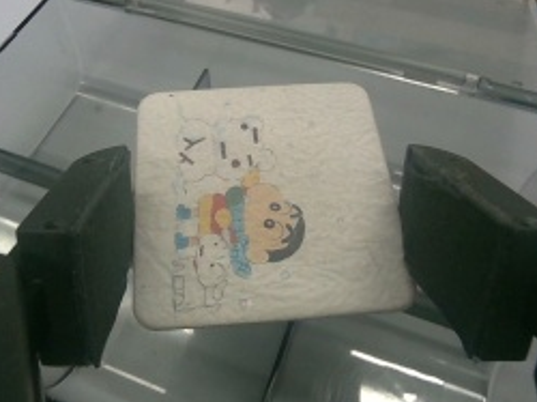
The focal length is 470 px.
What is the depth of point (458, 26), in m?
0.22
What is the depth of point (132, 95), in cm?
20.0
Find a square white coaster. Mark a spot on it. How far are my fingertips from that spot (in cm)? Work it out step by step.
Where the fingertips would meet: at (270, 211), depth ~ 11.2 cm
Square white coaster: at (269, 231), depth ~ 8.9 cm
Ahead = object depth - fingertip depth = 8.9 - 11.2 = -2.3 cm
Right of the fingertips ~ -0.2 cm
Down from the fingertips ~ 0.2 cm
Total distance = sqrt(ahead**2 + right**2 + down**2) = sqrt((-2.3)**2 + (-0.2)**2 + 0.2**2) = 2.3 cm
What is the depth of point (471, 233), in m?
0.07
